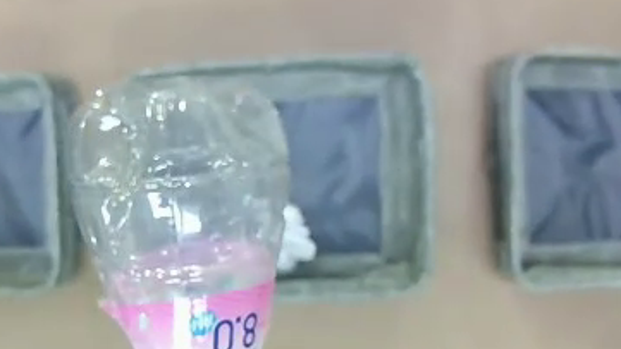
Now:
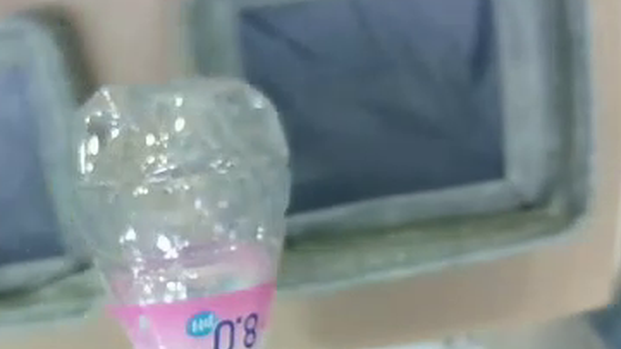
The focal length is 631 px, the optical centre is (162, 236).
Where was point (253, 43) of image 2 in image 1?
[532, 115]
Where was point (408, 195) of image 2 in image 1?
[616, 241]
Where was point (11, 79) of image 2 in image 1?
[363, 109]
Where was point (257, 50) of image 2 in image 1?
[534, 120]
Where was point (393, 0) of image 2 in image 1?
[618, 100]
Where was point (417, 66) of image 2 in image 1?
out of view
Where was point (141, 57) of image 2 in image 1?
[457, 112]
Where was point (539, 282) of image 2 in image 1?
out of view
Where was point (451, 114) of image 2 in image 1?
out of view
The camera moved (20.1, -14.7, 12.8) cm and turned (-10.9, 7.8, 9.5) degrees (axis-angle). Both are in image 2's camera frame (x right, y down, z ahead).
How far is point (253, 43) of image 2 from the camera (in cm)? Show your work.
In image 1: (532, 115)
Lens distortion: too large to triangulate
Depth ≈ 43.6 cm
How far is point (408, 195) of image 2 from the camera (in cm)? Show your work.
In image 1: (616, 241)
Lens distortion: too large to triangulate
Depth ≈ 47.1 cm
